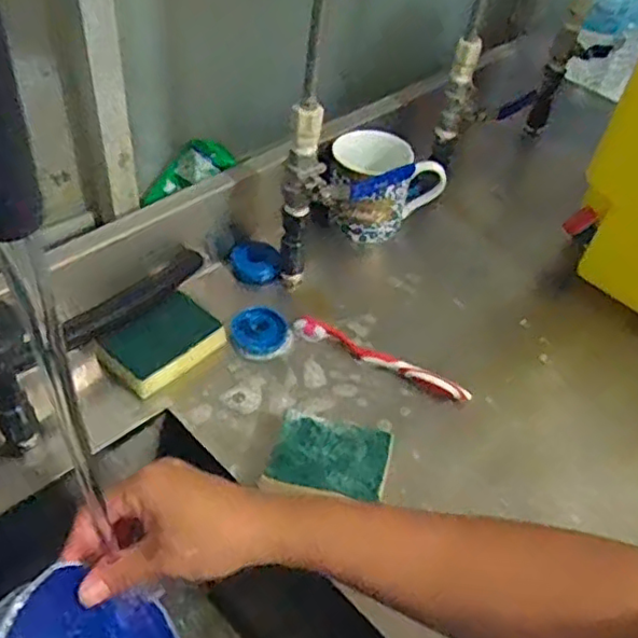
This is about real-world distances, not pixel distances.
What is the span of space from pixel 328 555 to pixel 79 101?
491 mm

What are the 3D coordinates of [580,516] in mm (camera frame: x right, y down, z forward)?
(222, 168, 565)

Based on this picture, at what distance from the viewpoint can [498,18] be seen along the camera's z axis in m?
1.02

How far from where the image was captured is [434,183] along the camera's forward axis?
0.76m

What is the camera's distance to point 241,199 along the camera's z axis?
0.70m

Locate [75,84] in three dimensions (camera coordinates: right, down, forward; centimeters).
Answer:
(-22.7, -21.9, 62.1)

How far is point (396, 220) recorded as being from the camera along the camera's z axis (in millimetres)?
765

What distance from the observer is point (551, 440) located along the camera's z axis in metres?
0.62

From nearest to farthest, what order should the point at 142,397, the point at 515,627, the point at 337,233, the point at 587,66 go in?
the point at 515,627 → the point at 142,397 → the point at 337,233 → the point at 587,66

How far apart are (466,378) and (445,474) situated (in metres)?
0.11

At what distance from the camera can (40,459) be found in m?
0.57

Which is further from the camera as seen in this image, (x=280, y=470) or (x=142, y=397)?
(x=142, y=397)

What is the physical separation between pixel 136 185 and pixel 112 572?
43.6 centimetres

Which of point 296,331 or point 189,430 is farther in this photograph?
point 296,331

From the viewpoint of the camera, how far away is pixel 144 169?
70.5cm

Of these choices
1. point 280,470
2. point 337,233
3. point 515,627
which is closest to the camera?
point 515,627

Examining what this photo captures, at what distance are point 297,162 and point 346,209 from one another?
15.5 cm

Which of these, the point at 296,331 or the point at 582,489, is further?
the point at 296,331

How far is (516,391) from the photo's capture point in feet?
2.14

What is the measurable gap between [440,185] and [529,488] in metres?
0.35

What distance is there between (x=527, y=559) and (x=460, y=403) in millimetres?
309

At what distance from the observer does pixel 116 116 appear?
63.5 centimetres

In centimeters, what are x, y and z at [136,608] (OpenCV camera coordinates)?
(-10.9, 17.2, 39.6)
